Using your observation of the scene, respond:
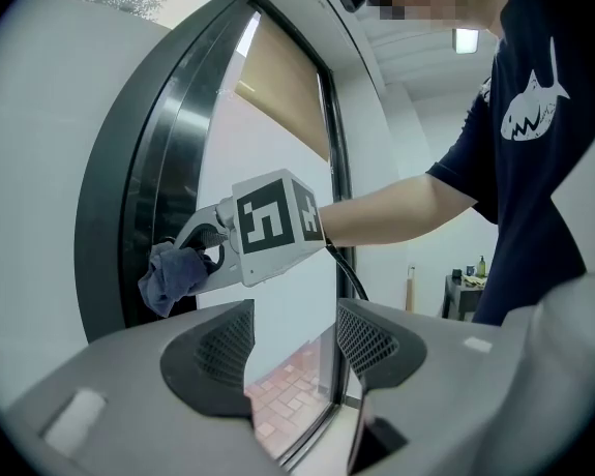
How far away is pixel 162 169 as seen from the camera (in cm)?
20.7

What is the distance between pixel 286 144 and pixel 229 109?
234mm

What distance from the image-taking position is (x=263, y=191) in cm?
11.8

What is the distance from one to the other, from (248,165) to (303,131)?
1.189 ft

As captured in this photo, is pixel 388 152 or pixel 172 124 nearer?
pixel 172 124

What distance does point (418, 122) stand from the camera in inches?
40.48

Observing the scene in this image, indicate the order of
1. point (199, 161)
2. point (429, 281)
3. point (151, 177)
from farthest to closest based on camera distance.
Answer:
point (429, 281) → point (199, 161) → point (151, 177)

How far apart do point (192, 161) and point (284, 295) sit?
1.422 ft

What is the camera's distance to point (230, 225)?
0.146 metres

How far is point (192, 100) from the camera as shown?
0.749 ft

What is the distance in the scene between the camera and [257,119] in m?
0.392

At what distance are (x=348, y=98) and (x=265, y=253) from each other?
1341 millimetres

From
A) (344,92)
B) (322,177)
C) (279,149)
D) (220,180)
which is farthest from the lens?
(344,92)

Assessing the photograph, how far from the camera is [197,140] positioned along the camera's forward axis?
0.838 ft

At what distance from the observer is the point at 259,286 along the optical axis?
1.317 ft

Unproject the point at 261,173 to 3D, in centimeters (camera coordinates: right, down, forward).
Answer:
(-10.3, -18.4, 41.5)

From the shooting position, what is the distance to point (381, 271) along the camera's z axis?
0.819 meters

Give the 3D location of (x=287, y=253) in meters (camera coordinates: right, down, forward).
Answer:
(-0.007, 0.010, 0.107)

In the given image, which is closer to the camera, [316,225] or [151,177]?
[316,225]

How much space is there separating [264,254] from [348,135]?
111.0 cm

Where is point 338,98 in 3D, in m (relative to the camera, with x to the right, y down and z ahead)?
(0.319, -1.040, 0.906)

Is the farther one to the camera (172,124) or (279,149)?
(279,149)

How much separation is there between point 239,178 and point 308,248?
0.327 metres
